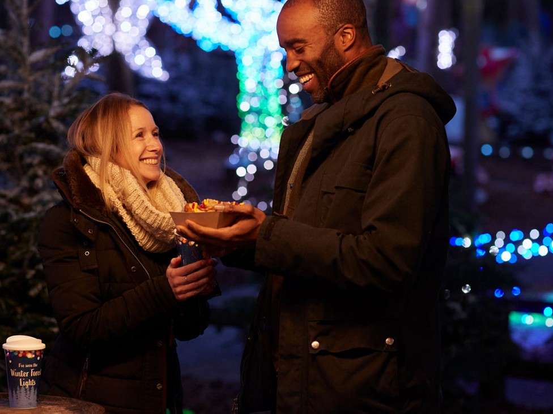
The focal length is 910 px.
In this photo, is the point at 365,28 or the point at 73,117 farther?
the point at 73,117

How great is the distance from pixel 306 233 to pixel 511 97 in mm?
20842

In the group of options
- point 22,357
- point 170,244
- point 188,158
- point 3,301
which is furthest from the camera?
point 188,158

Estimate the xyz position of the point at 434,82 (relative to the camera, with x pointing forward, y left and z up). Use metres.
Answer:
(3.07, -0.53, 0.42)

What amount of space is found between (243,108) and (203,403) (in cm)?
524

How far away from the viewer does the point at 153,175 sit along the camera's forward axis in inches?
142

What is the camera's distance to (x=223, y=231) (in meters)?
2.94

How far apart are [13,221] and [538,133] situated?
19.3 metres

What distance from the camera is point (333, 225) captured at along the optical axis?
294cm

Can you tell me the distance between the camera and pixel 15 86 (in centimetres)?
561

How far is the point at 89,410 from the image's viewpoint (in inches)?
117

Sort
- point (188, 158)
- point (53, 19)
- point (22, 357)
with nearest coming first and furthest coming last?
point (22, 357) → point (188, 158) → point (53, 19)

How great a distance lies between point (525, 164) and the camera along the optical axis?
22.1 meters

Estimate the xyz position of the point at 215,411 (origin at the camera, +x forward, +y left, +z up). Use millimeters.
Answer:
(7162, 477, -1605)

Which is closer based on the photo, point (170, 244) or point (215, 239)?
point (215, 239)

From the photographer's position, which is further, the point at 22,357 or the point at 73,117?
the point at 73,117

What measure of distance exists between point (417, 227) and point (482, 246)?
3733mm

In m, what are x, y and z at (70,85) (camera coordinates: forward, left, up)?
(5.64, 1.27, 0.75)

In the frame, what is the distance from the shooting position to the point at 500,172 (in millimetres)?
21480

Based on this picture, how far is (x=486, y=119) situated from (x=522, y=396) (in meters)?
16.9

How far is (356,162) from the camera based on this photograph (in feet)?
9.67

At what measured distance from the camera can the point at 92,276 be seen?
3.43 m

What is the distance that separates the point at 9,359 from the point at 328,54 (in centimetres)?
148
